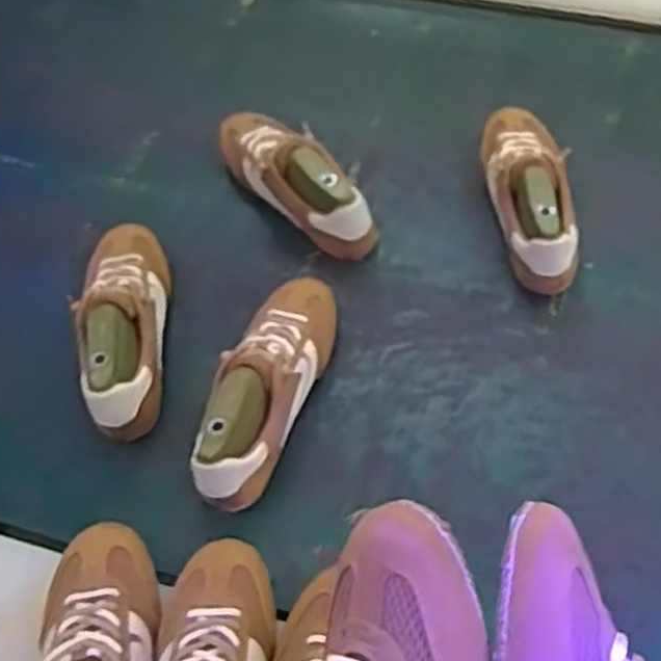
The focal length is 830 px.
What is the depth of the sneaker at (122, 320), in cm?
81.7
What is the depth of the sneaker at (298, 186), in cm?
91.3
